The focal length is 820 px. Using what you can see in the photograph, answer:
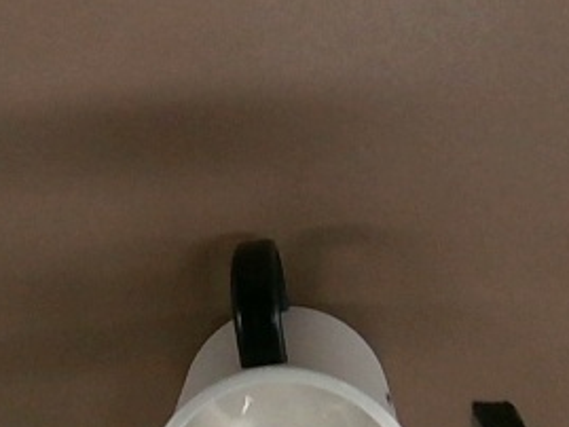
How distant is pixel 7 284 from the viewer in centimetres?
35.5

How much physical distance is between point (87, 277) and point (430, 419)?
0.523 ft

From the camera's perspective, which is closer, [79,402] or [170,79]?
[170,79]

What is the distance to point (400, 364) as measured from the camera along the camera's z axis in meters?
0.360

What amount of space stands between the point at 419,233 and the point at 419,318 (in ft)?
0.121

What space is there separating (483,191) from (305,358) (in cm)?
10.9

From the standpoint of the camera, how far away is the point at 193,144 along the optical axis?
1.120 ft

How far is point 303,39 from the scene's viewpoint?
33.2 centimetres

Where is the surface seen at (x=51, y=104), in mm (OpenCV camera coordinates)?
(-97, -46, 339)

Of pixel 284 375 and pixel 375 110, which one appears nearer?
pixel 284 375

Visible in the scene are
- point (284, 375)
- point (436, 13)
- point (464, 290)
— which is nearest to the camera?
point (284, 375)

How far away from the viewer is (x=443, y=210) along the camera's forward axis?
1.133ft

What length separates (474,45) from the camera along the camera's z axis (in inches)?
13.03

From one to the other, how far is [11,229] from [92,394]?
0.080 m

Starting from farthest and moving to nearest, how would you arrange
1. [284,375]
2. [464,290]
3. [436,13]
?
[464,290], [436,13], [284,375]

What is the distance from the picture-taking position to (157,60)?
1.097ft

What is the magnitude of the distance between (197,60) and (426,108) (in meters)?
0.097

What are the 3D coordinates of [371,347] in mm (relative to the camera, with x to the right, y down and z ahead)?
(37, 56, 359)

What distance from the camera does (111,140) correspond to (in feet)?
1.121

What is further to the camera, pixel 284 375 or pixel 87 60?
pixel 87 60

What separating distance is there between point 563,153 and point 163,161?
0.547 feet

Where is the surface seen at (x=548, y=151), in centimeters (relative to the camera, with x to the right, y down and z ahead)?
(11.0, -2.6, 34.0)

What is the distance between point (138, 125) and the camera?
1.116 feet
